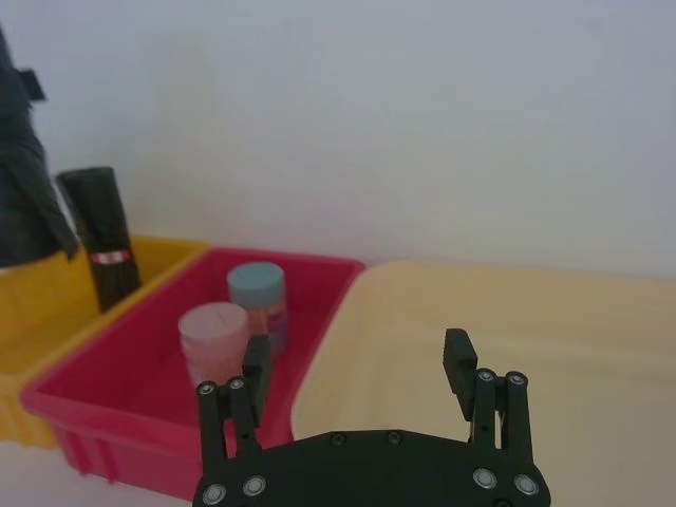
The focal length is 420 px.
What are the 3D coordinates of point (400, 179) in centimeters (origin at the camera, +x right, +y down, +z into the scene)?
(5.6, -6.9, 38.5)

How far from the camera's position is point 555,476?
27.1 cm

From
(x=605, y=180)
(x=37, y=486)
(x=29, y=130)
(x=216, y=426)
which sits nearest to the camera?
(x=216, y=426)

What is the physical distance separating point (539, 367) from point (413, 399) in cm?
11.9

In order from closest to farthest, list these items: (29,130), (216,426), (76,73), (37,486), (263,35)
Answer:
(216,426)
(29,130)
(37,486)
(263,35)
(76,73)

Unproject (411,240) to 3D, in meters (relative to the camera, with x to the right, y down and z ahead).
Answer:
(0.070, -0.013, 0.408)

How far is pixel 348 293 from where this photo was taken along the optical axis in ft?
1.140

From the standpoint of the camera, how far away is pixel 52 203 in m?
0.233

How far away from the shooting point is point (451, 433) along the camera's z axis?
0.307 meters

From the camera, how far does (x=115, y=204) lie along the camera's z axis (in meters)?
0.409

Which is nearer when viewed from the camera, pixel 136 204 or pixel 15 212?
pixel 15 212

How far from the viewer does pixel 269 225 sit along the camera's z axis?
0.452 meters

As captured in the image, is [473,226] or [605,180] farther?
[473,226]

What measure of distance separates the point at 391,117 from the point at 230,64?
0.161 metres

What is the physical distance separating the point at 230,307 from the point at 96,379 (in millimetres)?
111

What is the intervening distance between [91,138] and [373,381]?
407 millimetres

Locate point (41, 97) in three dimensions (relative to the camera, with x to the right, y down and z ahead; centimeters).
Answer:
(-18.0, -9.4, 24.8)

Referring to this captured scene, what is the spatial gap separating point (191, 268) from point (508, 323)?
31.1cm

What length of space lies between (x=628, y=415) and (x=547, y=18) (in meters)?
0.299

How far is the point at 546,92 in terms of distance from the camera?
1.037 feet

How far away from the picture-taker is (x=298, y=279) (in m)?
0.435

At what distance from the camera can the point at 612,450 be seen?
0.284 meters

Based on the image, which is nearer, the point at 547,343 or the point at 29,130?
the point at 29,130
